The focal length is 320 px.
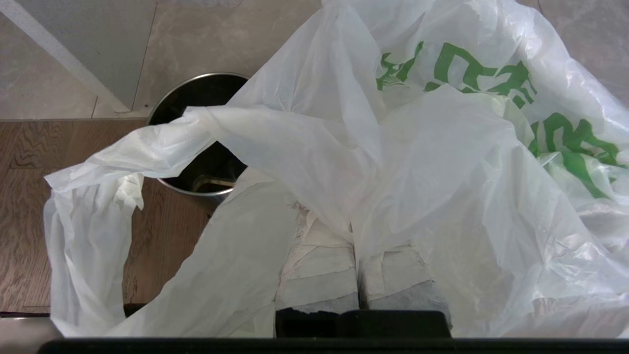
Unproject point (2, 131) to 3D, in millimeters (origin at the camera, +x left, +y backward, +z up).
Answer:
(798, -798, 117)

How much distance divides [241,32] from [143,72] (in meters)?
0.29

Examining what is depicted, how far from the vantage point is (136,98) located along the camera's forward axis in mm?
823

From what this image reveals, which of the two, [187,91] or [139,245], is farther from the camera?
[139,245]

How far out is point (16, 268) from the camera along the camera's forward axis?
677 mm

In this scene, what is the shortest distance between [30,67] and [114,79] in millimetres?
362

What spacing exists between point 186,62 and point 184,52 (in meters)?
0.04

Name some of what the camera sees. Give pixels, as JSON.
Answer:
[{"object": "trash bag", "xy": [432, 162]}]

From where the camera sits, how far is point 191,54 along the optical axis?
34.46 inches

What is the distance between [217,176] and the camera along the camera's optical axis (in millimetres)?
689

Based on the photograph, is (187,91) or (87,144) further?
(87,144)

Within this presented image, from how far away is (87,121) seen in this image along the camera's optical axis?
2.643ft

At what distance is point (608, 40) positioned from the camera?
2.899 ft

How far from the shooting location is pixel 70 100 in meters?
0.83

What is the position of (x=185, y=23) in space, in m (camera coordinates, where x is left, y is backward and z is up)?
(0.379, -0.916, 0.450)

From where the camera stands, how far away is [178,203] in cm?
72.1

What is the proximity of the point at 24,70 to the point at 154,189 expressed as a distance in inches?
22.02
